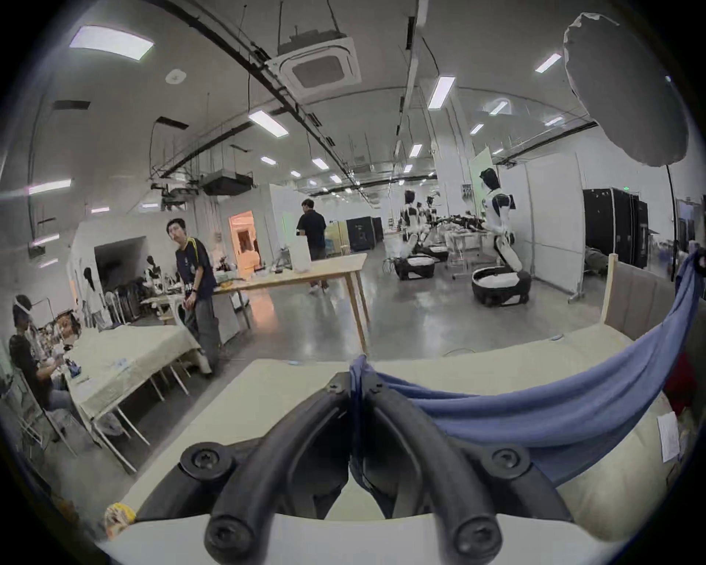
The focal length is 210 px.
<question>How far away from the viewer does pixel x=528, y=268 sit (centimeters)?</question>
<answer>Somewhere near 254.4cm.</answer>
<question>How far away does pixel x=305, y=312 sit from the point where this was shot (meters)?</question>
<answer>About 3.020m from the camera.</answer>
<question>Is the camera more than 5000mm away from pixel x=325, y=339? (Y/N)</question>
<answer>N</answer>
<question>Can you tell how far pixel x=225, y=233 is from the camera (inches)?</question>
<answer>About 263.3in from the camera.</answer>
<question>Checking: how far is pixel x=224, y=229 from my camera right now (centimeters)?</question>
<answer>665.6cm, roughly.</answer>
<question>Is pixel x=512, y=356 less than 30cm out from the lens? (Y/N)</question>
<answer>N</answer>
